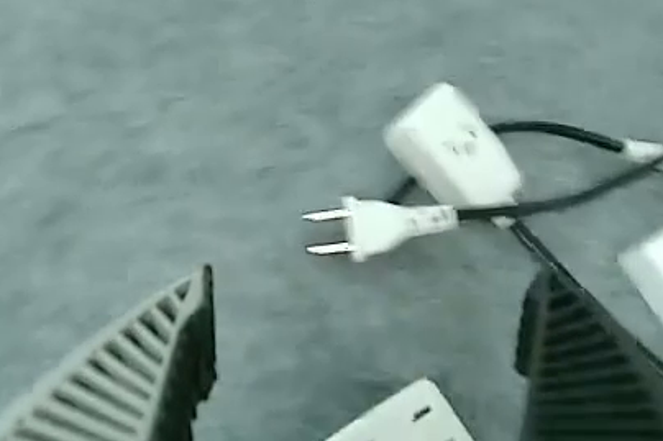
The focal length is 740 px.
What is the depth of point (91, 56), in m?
0.32
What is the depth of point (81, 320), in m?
0.25
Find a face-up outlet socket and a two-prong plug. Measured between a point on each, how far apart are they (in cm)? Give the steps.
Face-up outlet socket: pixel (438, 140), depth: about 28.0 cm
Two-prong plug: pixel (378, 227), depth: about 26.6 cm
Offset in the image plane: about 4.0 cm
Depth offset = 28.0 - 26.6 = 1.4 cm
Straight-line distance = sqrt(offset in the image plane^2 + depth offset^2) = sqrt(4.0^2 + 1.4^2) = 4.2 cm
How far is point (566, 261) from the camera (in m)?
0.29
